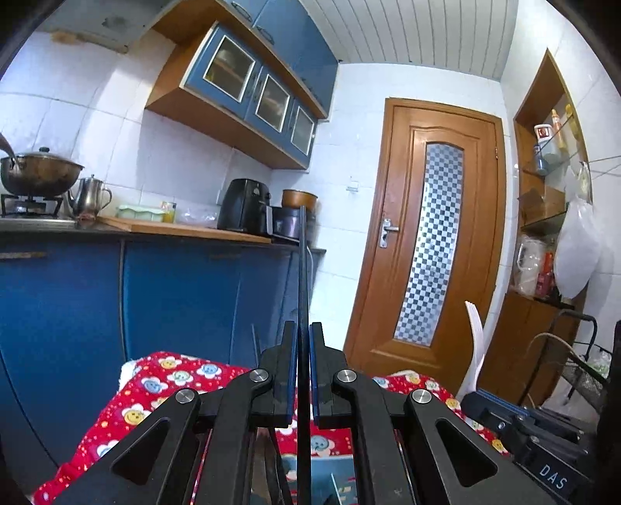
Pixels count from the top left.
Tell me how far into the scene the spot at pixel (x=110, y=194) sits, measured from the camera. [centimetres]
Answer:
65.6
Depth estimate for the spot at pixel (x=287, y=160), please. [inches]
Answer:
57.0
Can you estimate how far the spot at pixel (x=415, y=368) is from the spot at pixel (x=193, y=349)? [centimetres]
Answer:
130.1
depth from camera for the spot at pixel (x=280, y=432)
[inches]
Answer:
10.0
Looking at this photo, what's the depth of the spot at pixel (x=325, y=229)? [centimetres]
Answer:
156.5
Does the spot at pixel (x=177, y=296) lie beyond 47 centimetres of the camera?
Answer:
yes
